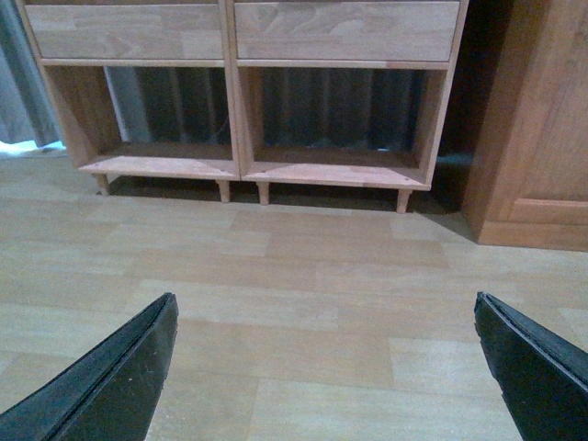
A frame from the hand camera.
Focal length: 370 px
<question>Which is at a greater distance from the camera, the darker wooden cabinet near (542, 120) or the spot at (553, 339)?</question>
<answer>Comparing how far the darker wooden cabinet near (542, 120) and the spot at (553, 339) are from the camera, the farther is the darker wooden cabinet near (542, 120).</answer>
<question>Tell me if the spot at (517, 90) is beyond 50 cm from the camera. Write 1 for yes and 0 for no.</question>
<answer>1</answer>
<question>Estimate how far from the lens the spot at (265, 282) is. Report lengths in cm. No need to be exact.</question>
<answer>In this image, the depth of the spot at (265, 282) is roughly 90 cm.</answer>
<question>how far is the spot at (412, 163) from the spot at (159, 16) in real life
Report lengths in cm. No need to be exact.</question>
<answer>The 3D distance between the spot at (159, 16) and the spot at (412, 163) comes to 90 cm.</answer>
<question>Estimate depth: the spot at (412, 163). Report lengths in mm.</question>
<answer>Relative to the camera, the spot at (412, 163) sits at a depth of 1275 mm.</answer>
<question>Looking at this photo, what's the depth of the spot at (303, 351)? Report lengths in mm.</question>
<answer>Relative to the camera, the spot at (303, 351) sits at a depth of 725 mm.</answer>
